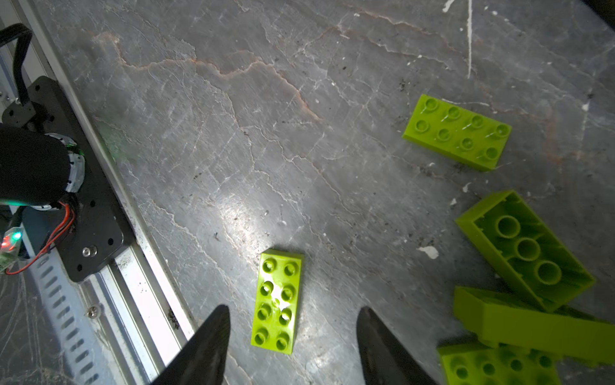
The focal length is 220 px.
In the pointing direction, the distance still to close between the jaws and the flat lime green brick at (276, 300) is 4.7 cm.
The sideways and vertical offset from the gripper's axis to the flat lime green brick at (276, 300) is 1.2 cm left and 5.0 cm down.
